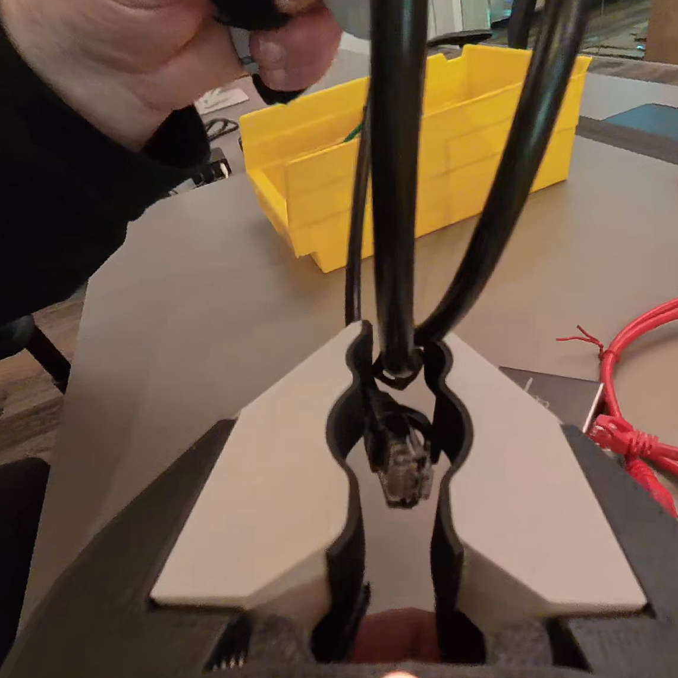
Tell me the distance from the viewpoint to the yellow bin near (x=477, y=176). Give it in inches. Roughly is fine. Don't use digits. Seventeen inches.
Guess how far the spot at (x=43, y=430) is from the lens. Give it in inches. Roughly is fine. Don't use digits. Sixty-five inches.
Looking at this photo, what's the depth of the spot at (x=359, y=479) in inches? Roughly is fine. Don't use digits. Ten inches.
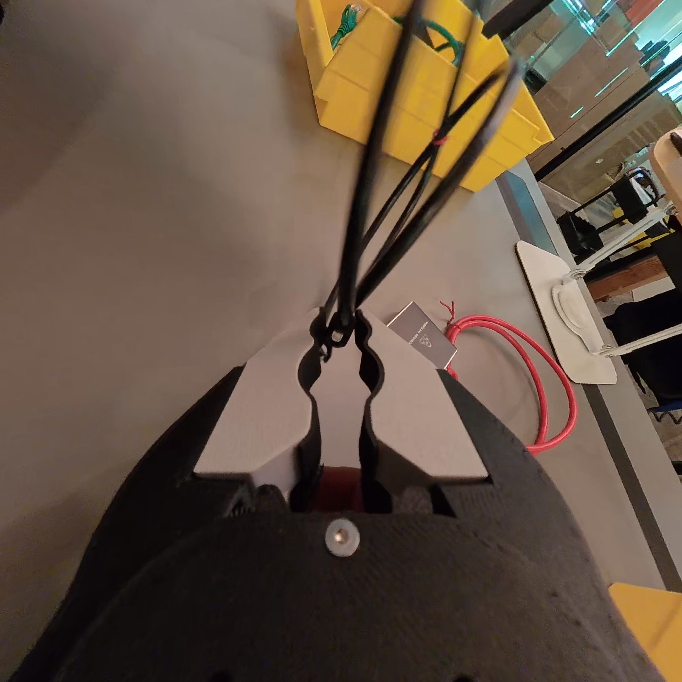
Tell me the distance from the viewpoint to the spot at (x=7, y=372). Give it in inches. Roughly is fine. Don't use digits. Five inches.
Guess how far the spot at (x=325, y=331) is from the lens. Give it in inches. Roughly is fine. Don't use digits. Five inches.
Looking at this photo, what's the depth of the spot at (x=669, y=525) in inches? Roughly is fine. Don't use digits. Fourteen inches.
